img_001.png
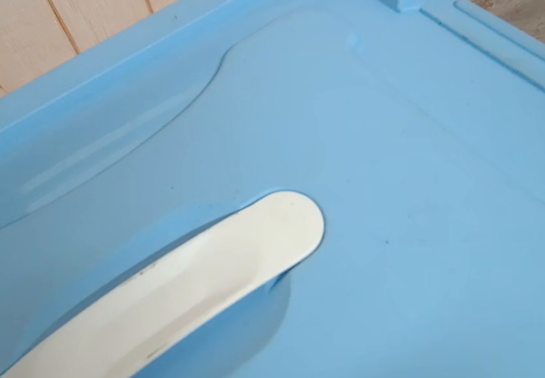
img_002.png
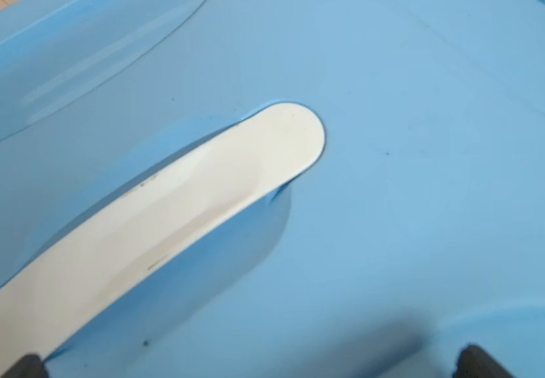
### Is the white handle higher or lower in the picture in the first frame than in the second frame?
lower

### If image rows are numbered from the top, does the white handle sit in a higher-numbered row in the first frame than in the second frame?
yes

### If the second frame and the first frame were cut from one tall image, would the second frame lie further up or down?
down

